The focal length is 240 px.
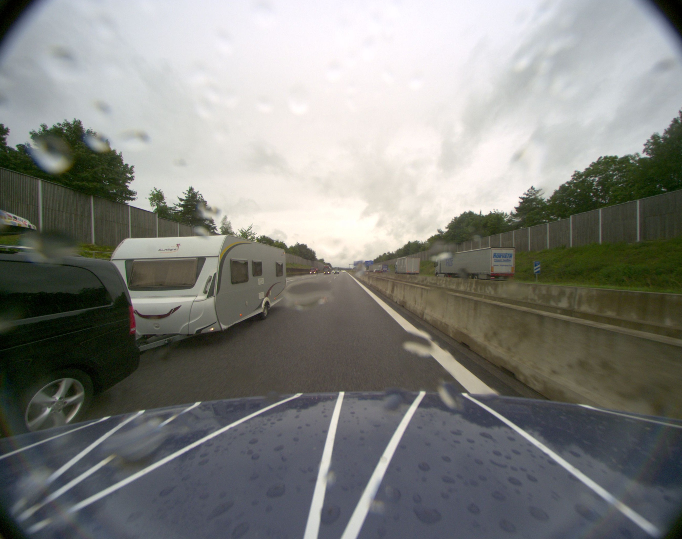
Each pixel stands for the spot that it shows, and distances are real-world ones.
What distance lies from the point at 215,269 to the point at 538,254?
4904cm

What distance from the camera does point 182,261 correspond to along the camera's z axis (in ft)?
16.8

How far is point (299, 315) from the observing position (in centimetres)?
890

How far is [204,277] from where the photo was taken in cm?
497

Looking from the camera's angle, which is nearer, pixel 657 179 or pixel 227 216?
pixel 657 179

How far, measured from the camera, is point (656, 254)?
23.5m

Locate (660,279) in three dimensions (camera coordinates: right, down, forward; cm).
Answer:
(2685, 65, 2024)

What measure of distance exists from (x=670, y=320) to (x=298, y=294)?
605 inches

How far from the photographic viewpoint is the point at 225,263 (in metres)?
5.29

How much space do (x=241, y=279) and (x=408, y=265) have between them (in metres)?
41.1

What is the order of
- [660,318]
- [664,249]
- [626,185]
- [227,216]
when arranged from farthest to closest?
[227,216]
[626,185]
[664,249]
[660,318]

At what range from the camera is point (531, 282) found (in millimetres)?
28413

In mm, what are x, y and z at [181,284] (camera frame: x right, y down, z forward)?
(-3422, 251, 5099)

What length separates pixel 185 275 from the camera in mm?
5114

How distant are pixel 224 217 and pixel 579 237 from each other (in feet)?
217

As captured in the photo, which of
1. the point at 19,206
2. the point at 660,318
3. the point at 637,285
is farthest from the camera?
the point at 637,285

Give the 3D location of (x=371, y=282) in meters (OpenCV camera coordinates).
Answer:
(2.61, 0.86, 21.20)

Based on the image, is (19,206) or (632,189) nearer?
(19,206)

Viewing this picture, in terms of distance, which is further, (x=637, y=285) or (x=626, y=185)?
(x=626, y=185)

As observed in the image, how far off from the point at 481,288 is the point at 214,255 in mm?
11190

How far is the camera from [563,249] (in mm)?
36695

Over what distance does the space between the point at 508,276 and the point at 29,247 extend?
95.1ft

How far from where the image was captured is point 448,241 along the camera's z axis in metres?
75.1
